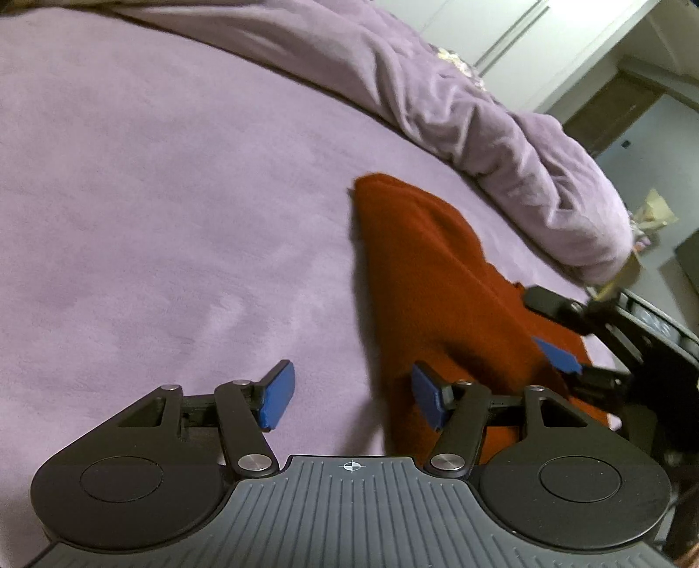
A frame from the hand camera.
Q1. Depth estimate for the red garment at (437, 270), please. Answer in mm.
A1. 210 millimetres

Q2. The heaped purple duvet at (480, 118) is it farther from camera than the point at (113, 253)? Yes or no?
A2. yes

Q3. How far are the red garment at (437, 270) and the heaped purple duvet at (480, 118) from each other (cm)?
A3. 38.2 centimetres

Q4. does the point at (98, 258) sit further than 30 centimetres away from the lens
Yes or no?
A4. no

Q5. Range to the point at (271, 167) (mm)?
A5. 254 millimetres

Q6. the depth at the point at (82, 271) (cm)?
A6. 13.0 centimetres

